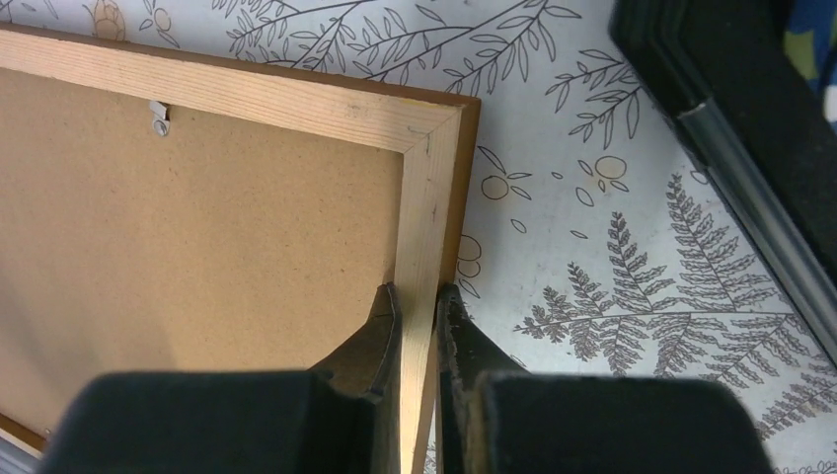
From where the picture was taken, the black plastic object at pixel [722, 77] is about 6.3 centimeters away.
